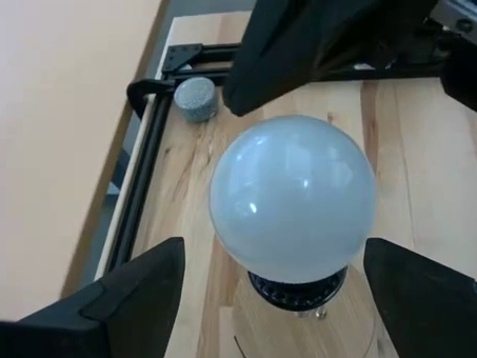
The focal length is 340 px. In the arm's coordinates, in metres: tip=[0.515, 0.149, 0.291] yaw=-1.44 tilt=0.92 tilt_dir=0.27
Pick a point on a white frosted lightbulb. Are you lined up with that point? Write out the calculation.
White frosted lightbulb: at (294, 200)
Going straight down, the gripper lands at: (276, 252)
Gap right in the image ~ 0.007 m
Gap up in the image ~ 0.012 m
Image right, in the arm's axes = (cos(yaw), sin(yaw)) = (cos(-1.44), sin(-1.44)) = (0.130, -0.991)
Image up, in the arm's axes = (-sin(yaw), cos(yaw)) = (0.991, 0.130)
Move = gap right * image right + gap up * image up = 0.007 * (0.130, -0.991) + 0.012 * (0.991, 0.130) = (0.013, -0.005) m
Target = tip + move = (0.515, 0.149) + (0.013, -0.005) = (0.528, 0.144) m
Length of the move = sqrt(0.013**2 + (-0.005)**2) = 0.014 m
Lined up (within 0.02 m)? 0.014 < 0.02, so yes
